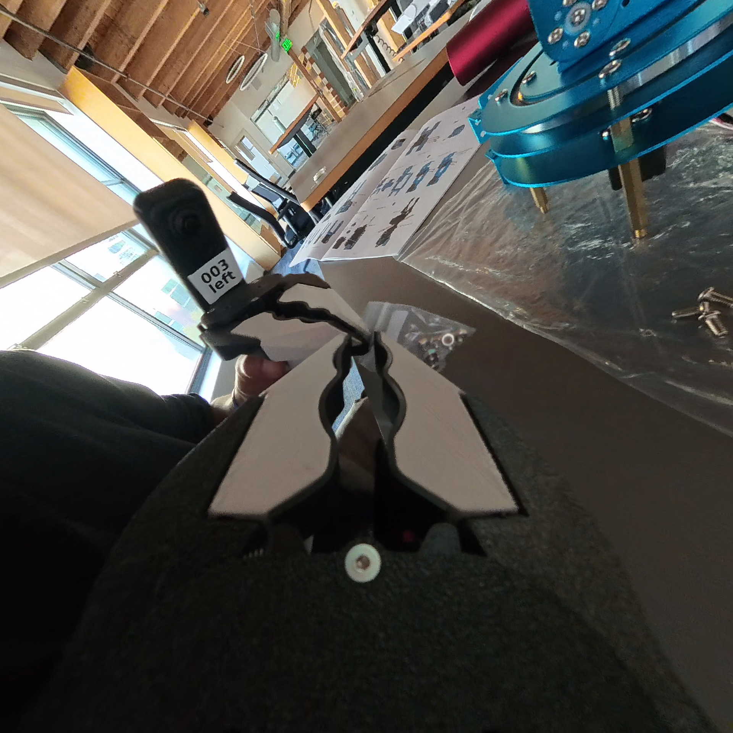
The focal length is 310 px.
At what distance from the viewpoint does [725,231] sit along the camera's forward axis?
4.98 inches

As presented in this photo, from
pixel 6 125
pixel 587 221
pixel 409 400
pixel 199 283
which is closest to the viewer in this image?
pixel 409 400

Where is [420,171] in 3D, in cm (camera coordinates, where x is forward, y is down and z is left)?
(40.9, -25.9, -7.2)

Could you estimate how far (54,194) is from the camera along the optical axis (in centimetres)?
223.7

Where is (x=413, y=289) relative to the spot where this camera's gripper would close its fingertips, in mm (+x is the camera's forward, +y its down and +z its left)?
(112, -51, -41)

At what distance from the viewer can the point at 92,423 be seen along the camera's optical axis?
26.8 centimetres

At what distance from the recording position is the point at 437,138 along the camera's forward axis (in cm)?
43.4

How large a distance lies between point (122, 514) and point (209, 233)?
0.219 meters

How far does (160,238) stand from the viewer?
20.1cm

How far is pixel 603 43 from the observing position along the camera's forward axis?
12.3 cm

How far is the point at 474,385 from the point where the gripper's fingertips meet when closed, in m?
0.067

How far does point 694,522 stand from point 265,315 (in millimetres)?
214

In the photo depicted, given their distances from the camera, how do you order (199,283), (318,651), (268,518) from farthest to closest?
(199,283), (268,518), (318,651)

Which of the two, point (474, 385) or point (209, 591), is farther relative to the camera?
point (474, 385)

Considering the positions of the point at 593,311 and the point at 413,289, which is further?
the point at 413,289

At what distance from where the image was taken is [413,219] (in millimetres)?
345

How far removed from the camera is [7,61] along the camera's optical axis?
288.9cm

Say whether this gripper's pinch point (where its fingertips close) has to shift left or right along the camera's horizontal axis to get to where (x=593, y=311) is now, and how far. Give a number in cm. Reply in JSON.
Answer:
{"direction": "right", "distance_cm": 10.8}

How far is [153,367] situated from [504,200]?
2.591m

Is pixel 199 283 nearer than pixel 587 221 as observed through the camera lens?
No

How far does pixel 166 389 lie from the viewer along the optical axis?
217.9 centimetres

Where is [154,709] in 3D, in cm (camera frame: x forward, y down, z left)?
(3.8, 4.2, 2.6)

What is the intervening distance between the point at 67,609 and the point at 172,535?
20.7 centimetres

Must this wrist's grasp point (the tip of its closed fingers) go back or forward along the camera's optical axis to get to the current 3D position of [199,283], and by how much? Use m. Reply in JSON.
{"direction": "forward", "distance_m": 0.083}

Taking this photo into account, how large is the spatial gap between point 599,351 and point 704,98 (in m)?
0.092

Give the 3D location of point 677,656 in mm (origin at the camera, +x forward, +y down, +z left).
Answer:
(79, 75, -80)

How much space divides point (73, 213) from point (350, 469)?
3097 millimetres
